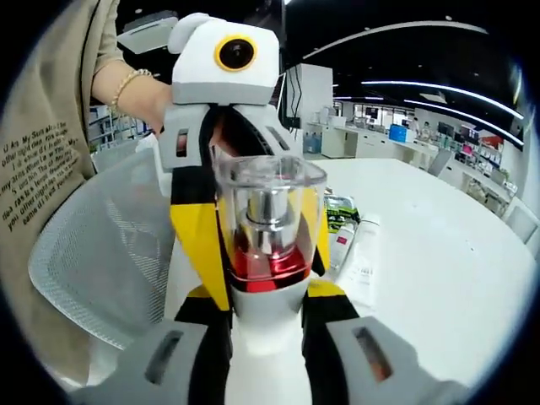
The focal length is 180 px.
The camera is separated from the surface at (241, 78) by 0.097 m.
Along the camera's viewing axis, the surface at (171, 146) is 0.090 m out.
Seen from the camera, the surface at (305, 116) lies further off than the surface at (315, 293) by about 3.960 m.
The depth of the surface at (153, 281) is 0.201 m.
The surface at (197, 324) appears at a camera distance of 0.058 m.
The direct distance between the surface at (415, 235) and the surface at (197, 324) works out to 0.398 m.
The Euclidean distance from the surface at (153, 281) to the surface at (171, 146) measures 0.215 m.
